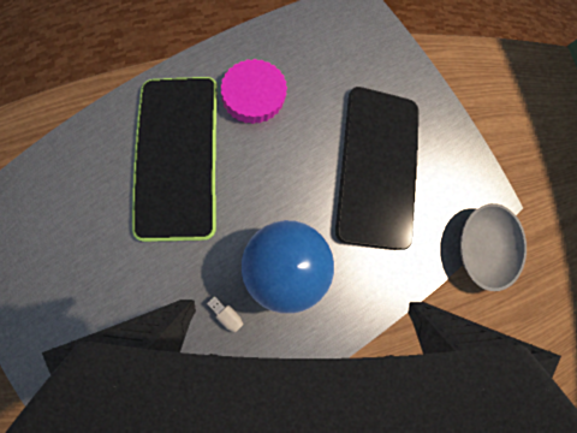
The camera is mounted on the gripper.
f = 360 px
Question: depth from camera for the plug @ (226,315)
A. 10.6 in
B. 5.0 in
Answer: A

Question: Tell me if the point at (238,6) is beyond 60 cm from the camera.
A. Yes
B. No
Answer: A

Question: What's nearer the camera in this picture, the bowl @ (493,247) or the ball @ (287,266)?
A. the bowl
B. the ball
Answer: B

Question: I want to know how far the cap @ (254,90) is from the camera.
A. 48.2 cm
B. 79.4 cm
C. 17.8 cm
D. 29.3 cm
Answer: D

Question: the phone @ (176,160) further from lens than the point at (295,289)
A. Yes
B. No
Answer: A

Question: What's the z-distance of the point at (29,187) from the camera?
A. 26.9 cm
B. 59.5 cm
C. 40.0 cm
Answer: A

